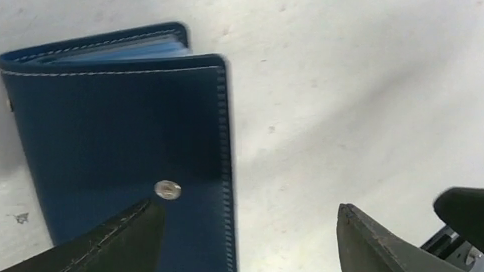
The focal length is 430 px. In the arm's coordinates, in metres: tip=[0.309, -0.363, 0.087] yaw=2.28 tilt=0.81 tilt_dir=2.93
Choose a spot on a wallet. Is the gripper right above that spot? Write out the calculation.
Wallet: pixel (119, 100)
Going straight down, the gripper lands at: (218, 191)
Offset right in the image ~ -0.025 m
Offset up in the image ~ 0.036 m
Image right, in the arm's axes = (cos(yaw), sin(yaw)) = (cos(2.28), sin(2.28)) = (-0.651, 0.759)
Image up, in the arm's axes = (-sin(yaw), cos(yaw)) = (-0.759, -0.651)
Move = offset right * image right + offset up * image up = -0.025 * (-0.651, 0.759) + 0.036 * (-0.759, -0.651) = (-0.011, -0.042) m
Target = tip + move = (0.309, -0.363) + (-0.011, -0.042) = (0.298, -0.405) m
Distance to move = sqrt((-0.011)**2 + (-0.042)**2) = 0.043 m
Lined up (within 0.02 m)? 0.043 >= 0.02, so no
